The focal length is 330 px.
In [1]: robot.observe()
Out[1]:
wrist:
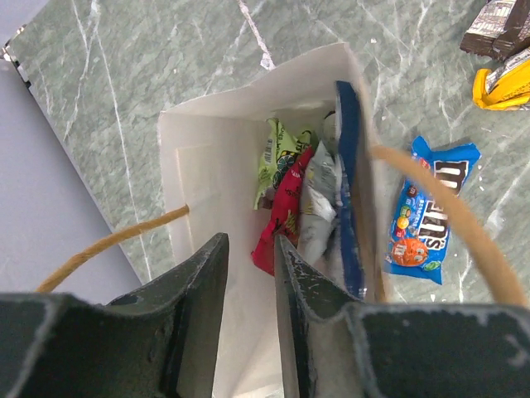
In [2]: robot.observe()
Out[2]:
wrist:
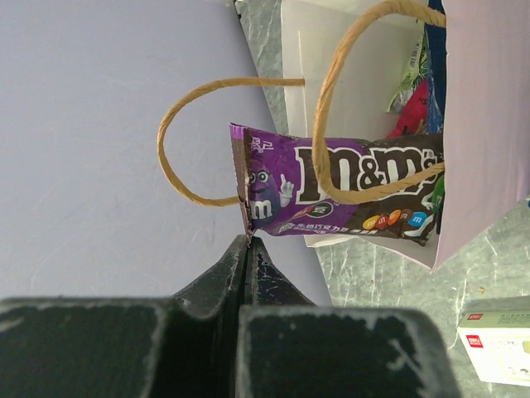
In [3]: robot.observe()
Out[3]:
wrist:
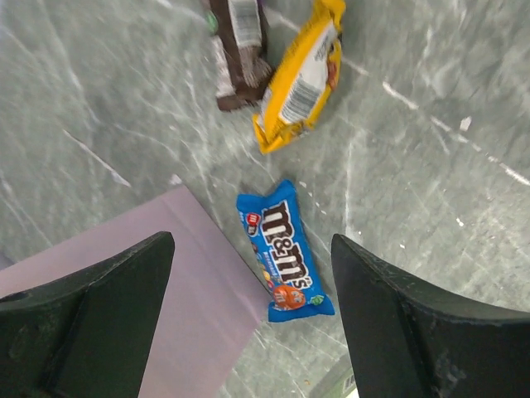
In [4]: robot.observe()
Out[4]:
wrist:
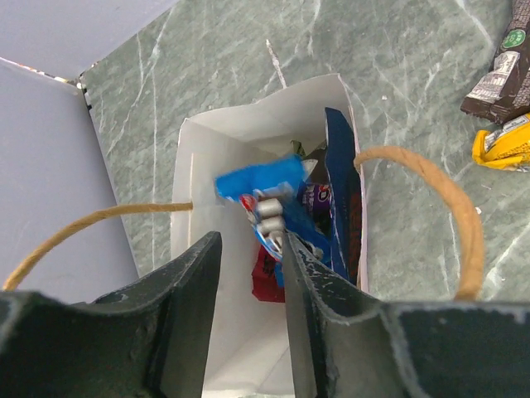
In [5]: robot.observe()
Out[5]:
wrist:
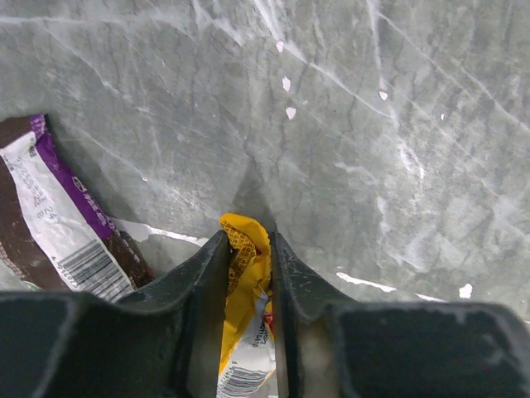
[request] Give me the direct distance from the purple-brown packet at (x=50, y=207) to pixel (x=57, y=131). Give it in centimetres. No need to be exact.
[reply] 3
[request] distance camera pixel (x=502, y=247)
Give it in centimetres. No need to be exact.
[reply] 15
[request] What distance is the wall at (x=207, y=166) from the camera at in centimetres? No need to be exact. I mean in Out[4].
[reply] 21
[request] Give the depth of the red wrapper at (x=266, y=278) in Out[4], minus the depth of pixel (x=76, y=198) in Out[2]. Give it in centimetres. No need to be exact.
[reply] -8
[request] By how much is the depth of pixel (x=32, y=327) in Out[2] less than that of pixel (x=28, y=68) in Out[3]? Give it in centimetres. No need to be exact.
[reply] 33
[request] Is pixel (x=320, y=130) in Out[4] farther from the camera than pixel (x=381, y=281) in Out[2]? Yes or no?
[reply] no
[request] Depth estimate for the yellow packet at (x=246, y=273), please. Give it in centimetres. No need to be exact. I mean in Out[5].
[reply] 12
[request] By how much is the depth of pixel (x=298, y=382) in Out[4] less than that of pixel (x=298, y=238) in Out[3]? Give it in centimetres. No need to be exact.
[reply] 19
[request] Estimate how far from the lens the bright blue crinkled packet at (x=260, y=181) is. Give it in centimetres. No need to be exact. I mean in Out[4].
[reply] 20
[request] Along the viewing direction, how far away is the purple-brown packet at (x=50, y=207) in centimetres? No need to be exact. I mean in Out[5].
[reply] 13
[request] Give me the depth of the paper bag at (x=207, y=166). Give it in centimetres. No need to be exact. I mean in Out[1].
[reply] 17
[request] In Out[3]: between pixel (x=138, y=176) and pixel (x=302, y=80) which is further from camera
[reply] pixel (x=138, y=176)
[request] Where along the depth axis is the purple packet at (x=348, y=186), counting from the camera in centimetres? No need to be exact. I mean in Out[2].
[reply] 14
